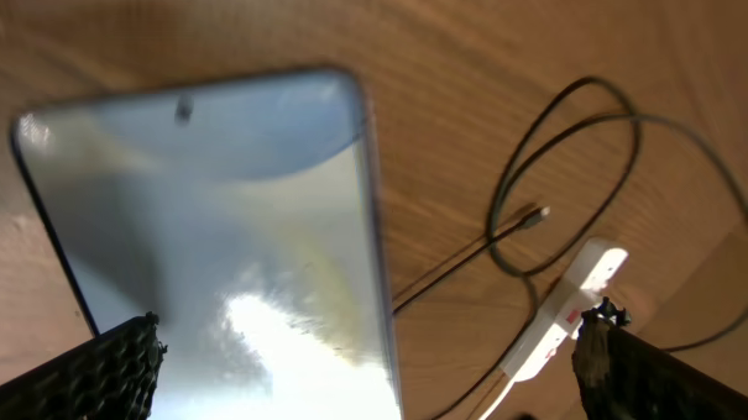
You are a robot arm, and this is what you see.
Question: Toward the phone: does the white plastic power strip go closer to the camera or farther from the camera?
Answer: Closer.

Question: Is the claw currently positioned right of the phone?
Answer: Yes.

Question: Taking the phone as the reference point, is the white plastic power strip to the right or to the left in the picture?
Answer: Right.

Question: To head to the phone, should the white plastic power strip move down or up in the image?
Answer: Up.

